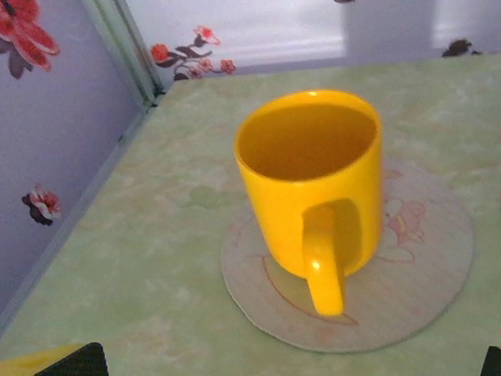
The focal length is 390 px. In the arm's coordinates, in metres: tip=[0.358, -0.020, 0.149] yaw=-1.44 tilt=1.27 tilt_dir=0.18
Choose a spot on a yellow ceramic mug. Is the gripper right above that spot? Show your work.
Yellow ceramic mug: pixel (307, 190)
Going straight down, the gripper lands: below the picture
Gap right in the picture ≈ 0.000 m
Gap up in the picture ≈ 0.095 m
Picture right, in the arm's axes = (cos(yaw), sin(yaw)) = (cos(-1.44), sin(-1.44)) = (0.130, -0.991)
Picture up, in the arm's axes = (-sin(yaw), cos(yaw)) = (0.991, 0.130)
Move = gap right * picture right + gap up * picture up = 0.000 * (0.130, -0.991) + 0.095 * (0.991, 0.130) = (0.094, 0.012) m
New position = tip + move = (0.358, -0.020) + (0.094, 0.012) = (0.452, -0.008) m
Distance to move = sqrt(0.094^2 + 0.012^2) = 0.095 m
Lined up (within 0.02 m)? 0.095 >= 0.02, so no
